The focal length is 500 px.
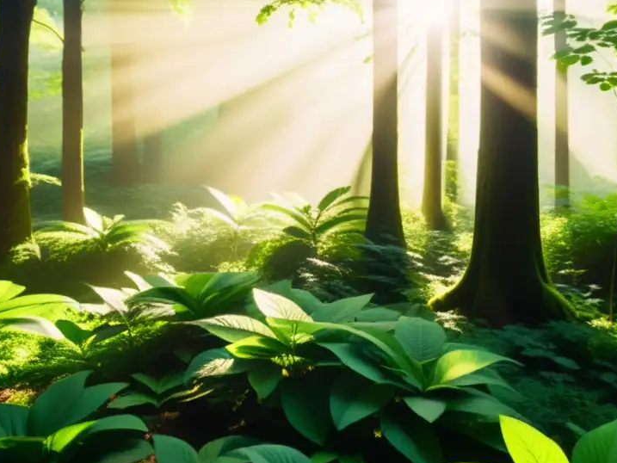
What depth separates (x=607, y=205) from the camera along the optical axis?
243 inches

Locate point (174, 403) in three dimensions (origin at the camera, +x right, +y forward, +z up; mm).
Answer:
(-628, 2424, -806)

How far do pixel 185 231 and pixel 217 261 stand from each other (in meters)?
0.92

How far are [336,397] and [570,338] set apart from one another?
7.97 ft

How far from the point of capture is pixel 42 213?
14.3 m

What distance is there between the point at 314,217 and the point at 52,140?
2199cm

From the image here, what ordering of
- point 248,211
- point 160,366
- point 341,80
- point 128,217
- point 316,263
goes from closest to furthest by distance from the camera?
point 160,366 < point 316,263 < point 248,211 < point 128,217 < point 341,80

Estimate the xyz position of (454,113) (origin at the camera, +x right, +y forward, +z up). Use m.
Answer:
(4.34, 14.62, 3.51)

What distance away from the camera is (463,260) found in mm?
6261

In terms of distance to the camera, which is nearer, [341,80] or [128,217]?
[128,217]

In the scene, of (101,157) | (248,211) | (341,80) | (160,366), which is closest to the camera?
(160,366)

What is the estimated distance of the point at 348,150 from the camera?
25.9m

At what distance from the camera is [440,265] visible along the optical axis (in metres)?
6.12

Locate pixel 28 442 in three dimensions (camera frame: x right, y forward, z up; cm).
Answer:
(-86, 162, -65)

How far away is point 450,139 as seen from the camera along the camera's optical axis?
14521mm

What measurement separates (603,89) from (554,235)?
212 cm

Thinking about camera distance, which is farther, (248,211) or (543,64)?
(543,64)

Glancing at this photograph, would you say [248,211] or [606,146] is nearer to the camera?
[248,211]

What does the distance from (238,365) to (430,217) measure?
8.70m

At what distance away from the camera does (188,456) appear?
1.70 metres

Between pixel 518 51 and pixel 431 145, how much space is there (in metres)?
6.72

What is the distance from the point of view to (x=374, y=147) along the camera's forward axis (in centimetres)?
696

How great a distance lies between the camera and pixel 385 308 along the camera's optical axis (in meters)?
2.93
